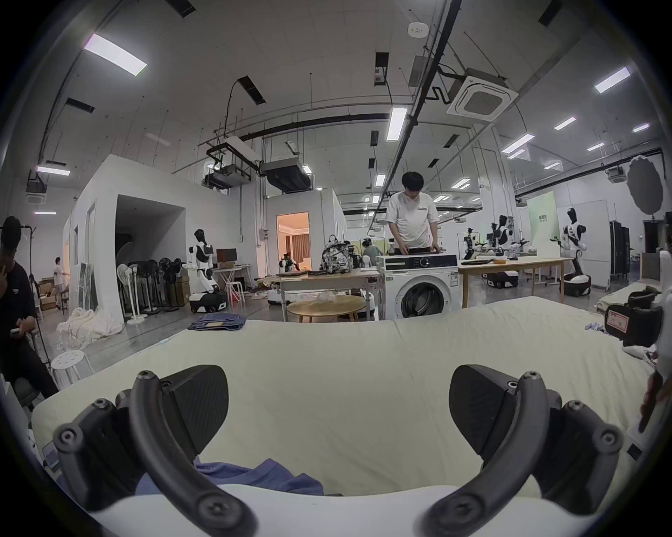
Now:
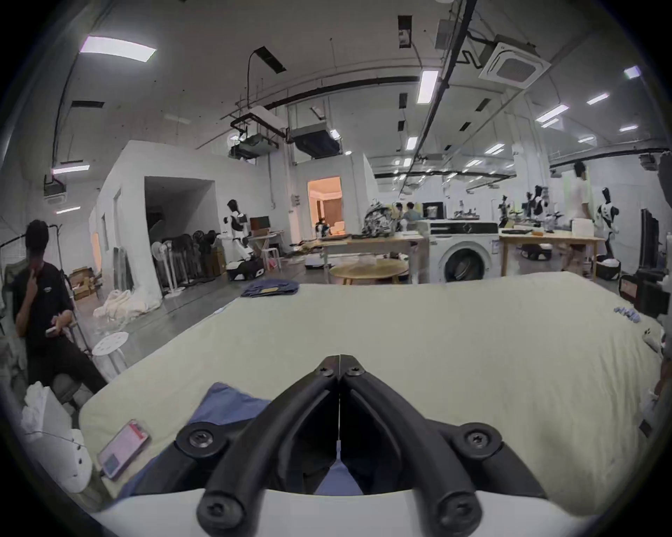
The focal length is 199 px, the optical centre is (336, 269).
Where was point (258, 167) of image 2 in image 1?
[230, 198]
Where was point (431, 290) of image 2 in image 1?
[382, 328]
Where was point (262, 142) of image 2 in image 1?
[236, 173]
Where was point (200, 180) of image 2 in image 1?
[171, 206]
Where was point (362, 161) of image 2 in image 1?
[331, 198]
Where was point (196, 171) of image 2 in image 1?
[168, 196]
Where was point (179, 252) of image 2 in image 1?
[143, 278]
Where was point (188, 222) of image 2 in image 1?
[156, 248]
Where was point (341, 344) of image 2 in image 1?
[270, 383]
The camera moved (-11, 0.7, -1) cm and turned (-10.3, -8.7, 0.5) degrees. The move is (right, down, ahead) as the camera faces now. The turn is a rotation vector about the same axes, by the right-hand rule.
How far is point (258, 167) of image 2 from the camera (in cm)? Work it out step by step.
Match in image 1: (230, 198)
Lens distortion: too large to triangulate
Depth by eye ~ 549.5 cm
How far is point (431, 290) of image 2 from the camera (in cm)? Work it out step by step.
Match in image 1: (382, 328)
Lens distortion: too large to triangulate
Depth by eye ~ 81.9 cm
